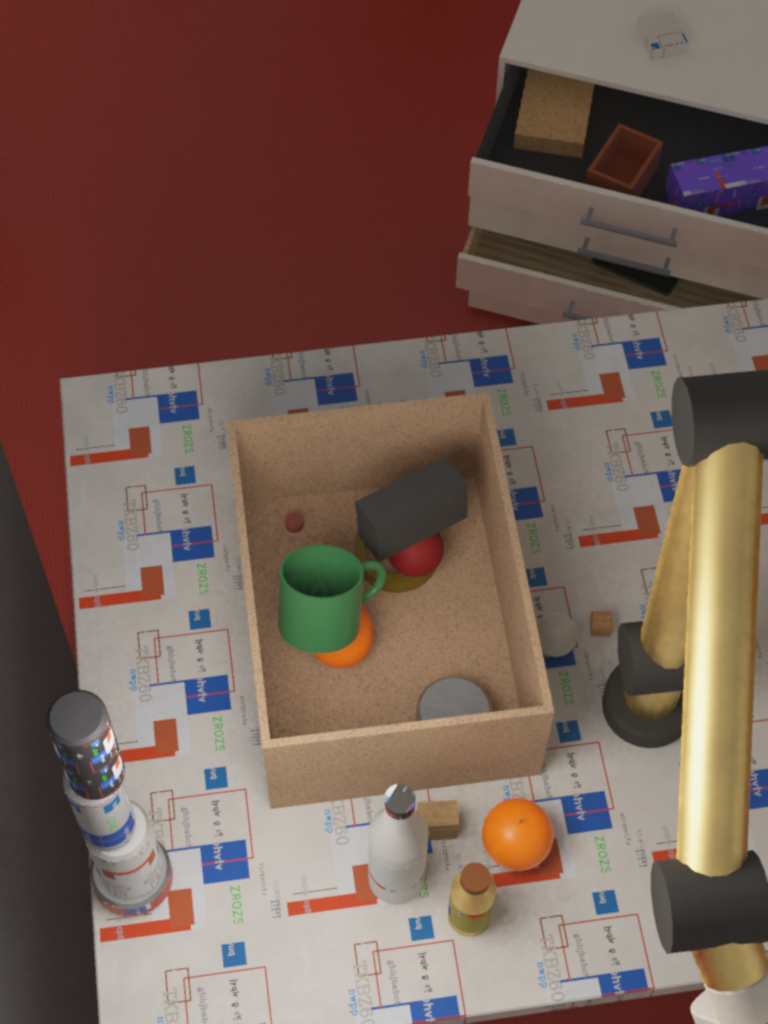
What's the distance between the mug at column 323, row 614 and the can at column 86, row 744? Report lengths in centimetres.

about 41cm

Estimate the distance from the camera to the mug at column 323, row 614. Report lengths in centimetres.

about 183cm

depth from camera for the bottle at column 397, row 848
Report lengths in centimetres.

about 170cm

So how far is the block at column 440, row 819 from the bottle at column 397, row 848? Report lengths in centimetres.

about 14cm

Estimate how far from the lens the block at column 440, row 819 is. Report lengths in centimetres.

about 184cm

Quick one: depth of pixel column 398, row 594? Report lengths in centimetres.

about 202cm

